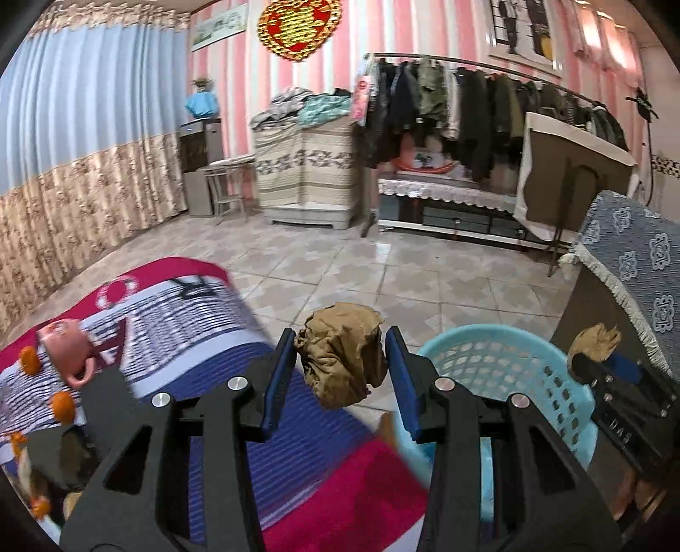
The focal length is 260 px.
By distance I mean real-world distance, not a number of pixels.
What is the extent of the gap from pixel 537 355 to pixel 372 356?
0.31 metres

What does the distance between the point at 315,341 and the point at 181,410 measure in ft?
0.20

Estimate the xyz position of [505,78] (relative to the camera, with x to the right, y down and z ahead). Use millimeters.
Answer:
(1096, -1264, 1116)

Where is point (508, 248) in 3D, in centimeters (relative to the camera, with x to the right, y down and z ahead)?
(128.4, -16.4, 170.5)

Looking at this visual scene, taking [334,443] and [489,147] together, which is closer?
[334,443]

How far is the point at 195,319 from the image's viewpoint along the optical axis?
295mm

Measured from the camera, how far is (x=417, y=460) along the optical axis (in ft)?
0.54

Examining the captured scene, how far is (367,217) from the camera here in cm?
212.7

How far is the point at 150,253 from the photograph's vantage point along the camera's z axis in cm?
171.9

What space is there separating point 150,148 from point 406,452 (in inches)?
115.56

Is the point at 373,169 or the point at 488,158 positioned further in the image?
the point at 373,169

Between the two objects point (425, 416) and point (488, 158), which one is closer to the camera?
point (425, 416)

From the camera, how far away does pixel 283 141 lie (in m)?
1.72

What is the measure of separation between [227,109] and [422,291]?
2523 millimetres

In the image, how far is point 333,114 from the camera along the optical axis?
1531 millimetres

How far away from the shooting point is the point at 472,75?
1.20 metres

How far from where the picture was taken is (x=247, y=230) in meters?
2.01

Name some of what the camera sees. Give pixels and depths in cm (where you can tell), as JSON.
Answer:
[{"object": "black case", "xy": [106, 394]}, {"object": "striped bed", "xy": [182, 332], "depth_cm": 27.3}, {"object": "light blue basket", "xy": [501, 369], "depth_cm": 30.8}, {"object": "pink mug", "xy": [69, 351]}, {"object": "clothes rack", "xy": [468, 105], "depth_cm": 125.6}, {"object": "crumpled brown paper ball", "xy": [342, 357], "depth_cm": 10.3}]
